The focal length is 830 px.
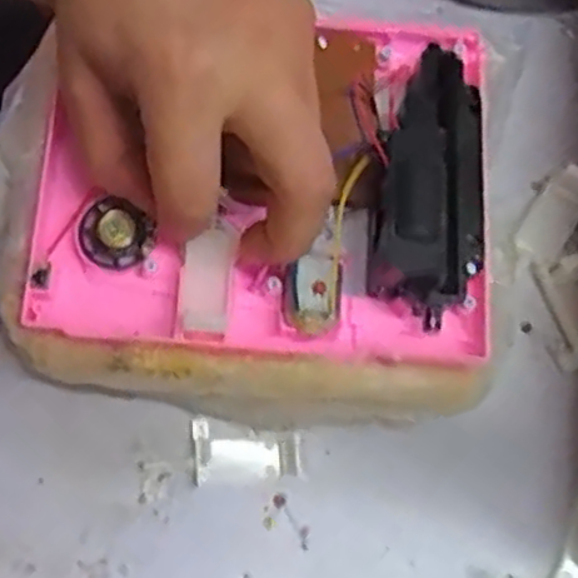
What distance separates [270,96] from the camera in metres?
0.25

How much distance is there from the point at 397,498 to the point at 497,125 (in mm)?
156

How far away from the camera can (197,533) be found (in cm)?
31.2

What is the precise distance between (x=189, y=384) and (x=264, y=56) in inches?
4.41

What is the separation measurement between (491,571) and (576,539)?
3.6 cm

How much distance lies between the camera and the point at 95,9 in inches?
9.92

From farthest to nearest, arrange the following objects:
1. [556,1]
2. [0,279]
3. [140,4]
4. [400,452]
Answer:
[556,1] → [400,452] → [0,279] → [140,4]

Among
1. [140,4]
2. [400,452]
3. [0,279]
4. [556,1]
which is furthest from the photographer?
[556,1]

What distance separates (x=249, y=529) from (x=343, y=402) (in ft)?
0.20

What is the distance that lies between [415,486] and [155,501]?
98 mm

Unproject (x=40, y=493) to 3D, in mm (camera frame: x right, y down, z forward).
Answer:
(-93, 76, 309)

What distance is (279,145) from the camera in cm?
25.3

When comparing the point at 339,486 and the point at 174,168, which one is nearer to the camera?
the point at 174,168

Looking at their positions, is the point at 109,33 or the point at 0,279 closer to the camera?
the point at 109,33

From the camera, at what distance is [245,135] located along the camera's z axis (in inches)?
10.05

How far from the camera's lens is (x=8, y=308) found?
0.29 metres

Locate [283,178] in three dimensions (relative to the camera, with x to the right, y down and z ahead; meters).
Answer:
(-0.002, -0.034, 0.252)

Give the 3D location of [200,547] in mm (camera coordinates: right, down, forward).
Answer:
(-33, 94, 310)

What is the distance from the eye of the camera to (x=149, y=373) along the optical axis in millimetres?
283

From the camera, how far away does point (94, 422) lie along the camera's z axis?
31.6 cm

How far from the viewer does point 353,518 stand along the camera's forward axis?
0.32m
